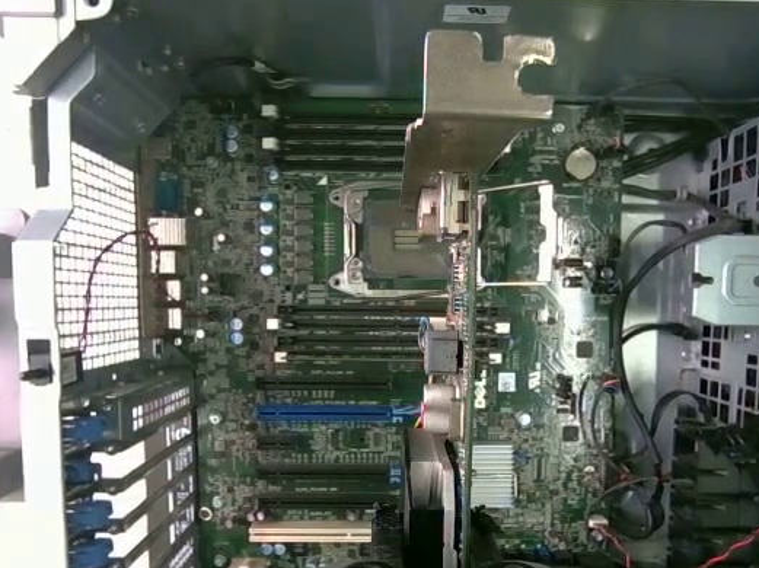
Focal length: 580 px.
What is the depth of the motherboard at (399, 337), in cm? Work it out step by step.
True size: about 28.8 cm
Endpoints: (177, 337), (606, 337)
Size in pixels = 606 - 177 = 429 px
Depth = focal length * true size / size in pixels = 580 * 28.8 / 429 = 38.9 cm
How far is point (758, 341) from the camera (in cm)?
33.4
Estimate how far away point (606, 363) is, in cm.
39.0
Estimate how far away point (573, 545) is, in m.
0.40
